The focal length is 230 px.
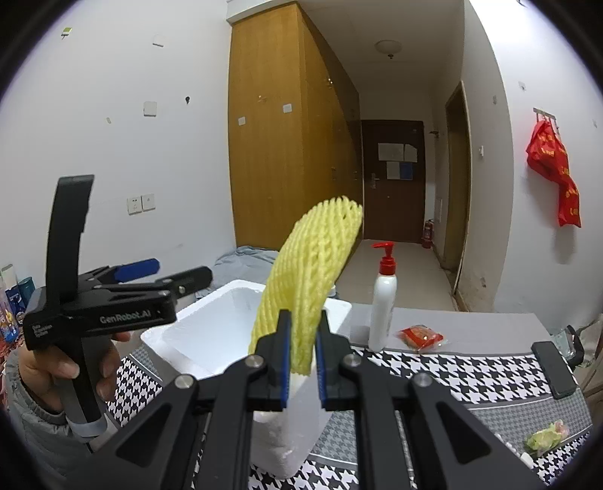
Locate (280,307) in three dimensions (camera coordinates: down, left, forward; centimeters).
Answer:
(3.0, 1.3, 13.5)

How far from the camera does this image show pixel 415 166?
3.199 metres

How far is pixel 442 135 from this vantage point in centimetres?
233.2

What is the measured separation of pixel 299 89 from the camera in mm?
1191

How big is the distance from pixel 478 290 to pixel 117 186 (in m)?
2.313

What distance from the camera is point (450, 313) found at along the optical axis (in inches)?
18.45

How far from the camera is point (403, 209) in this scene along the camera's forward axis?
3508mm

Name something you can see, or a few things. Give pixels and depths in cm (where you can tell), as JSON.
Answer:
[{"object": "white foam box", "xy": [211, 332], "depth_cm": 27.4}, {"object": "yellow foam net", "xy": [307, 279]}]

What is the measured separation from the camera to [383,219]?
12.115 ft

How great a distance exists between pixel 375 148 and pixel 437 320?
3.609 m

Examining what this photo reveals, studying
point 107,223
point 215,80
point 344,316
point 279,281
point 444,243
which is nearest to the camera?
point 279,281

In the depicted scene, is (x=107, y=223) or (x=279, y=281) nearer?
(x=279, y=281)

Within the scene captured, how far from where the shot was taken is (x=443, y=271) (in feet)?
7.967

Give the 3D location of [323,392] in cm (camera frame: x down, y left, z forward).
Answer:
(4.5, -0.7, 6.7)

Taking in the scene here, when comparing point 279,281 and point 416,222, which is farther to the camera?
point 416,222

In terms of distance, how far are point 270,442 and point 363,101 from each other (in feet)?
13.817

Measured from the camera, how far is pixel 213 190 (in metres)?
1.449

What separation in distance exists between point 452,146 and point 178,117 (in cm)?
267.4
